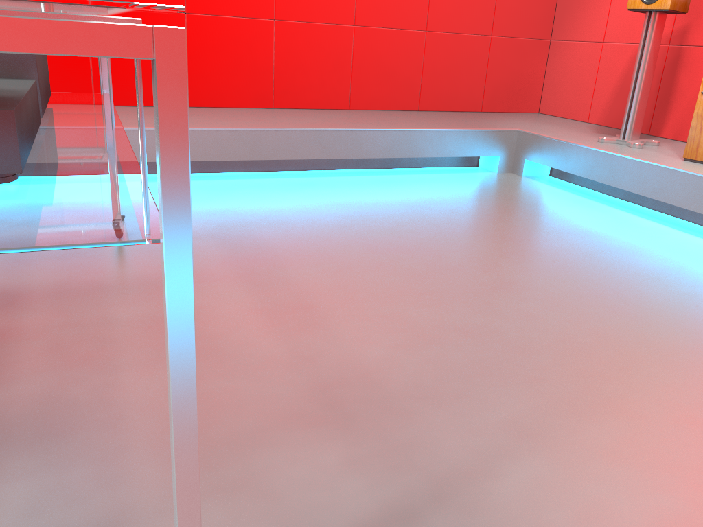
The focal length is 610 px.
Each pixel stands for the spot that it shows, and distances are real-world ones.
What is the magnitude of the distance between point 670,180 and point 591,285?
1000mm

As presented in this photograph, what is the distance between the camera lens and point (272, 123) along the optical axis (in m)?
3.09

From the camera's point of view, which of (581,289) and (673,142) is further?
(673,142)

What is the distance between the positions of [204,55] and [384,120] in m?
1.08

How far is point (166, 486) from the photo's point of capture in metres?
0.95

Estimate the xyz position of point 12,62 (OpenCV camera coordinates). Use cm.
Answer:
(-62, -37, 112)

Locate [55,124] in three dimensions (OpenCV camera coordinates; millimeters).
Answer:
(-586, -275, 1205)

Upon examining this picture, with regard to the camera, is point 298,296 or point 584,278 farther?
point 584,278

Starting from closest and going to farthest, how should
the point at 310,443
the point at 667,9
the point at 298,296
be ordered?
the point at 310,443, the point at 298,296, the point at 667,9

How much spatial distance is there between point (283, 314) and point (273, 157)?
1.55 metres

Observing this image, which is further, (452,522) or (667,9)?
(667,9)

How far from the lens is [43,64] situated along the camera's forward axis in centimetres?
134

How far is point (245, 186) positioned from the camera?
9.29 feet

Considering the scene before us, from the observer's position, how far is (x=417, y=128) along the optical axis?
126 inches

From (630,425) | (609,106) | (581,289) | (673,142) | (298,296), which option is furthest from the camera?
(609,106)

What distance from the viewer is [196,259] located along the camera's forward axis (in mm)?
1899

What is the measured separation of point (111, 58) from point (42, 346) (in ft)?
7.81

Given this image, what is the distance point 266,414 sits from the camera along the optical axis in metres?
1.15

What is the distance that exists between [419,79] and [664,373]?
118 inches

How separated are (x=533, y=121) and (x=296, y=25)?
159 cm

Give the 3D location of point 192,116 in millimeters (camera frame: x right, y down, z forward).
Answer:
(-815, -752, 3123)

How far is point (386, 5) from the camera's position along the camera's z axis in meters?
3.74

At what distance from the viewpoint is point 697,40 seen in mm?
3258
